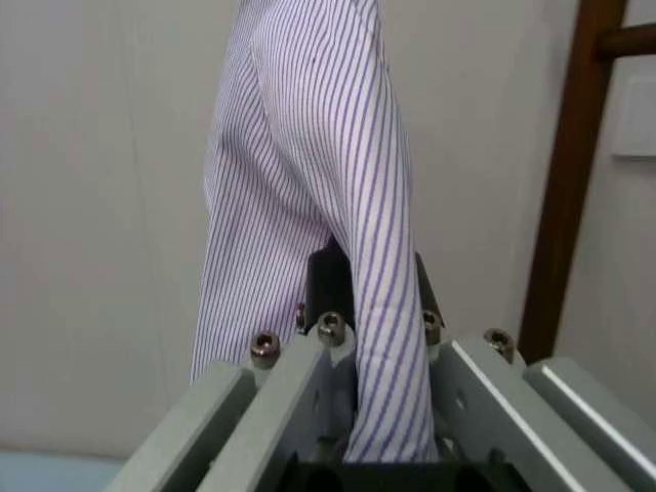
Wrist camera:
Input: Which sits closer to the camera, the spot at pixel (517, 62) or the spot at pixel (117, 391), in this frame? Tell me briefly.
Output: The spot at pixel (517, 62).
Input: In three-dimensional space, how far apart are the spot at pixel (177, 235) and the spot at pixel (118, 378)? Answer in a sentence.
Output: The distance is about 27.4 cm.
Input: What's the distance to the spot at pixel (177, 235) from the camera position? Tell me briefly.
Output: 57.8 cm, roughly.
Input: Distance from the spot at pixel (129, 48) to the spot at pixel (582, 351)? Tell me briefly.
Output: Just about 83.1 cm.
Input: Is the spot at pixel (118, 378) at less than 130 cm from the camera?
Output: Yes.
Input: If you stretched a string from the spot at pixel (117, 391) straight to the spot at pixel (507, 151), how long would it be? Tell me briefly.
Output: Around 78.4 cm.
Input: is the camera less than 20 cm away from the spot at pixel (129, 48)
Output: No.
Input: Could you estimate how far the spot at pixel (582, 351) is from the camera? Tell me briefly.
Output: Somewhere near 57.5 cm.
